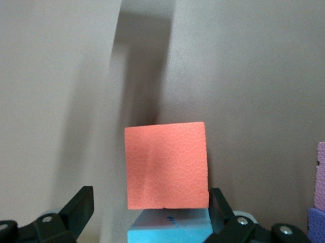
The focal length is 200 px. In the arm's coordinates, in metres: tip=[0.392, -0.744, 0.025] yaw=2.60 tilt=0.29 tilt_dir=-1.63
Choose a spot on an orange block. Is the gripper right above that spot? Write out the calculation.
Orange block: pixel (166, 166)
Spot straight below the gripper: (151, 197)
Error right in the image ≈ 0.017 m
Error up in the image ≈ 0.028 m
Image right, in the arm's axes = (cos(yaw), sin(yaw)) = (cos(2.60), sin(2.60)) = (-0.857, 0.516)
Image up, in the arm's axes = (-sin(yaw), cos(yaw)) = (-0.516, -0.857)
Move = error right * image right + error up * image up = 0.017 * (-0.857, 0.516) + 0.028 * (-0.516, -0.857) = (-0.029, -0.015) m
Goal = tip + move = (0.392, -0.744) + (-0.029, -0.015) = (0.363, -0.759) m
Distance to move = sqrt((-0.029)^2 + (-0.015)^2) = 0.033 m
Lined up (within 0.02 m)? 0.033 >= 0.02, so no
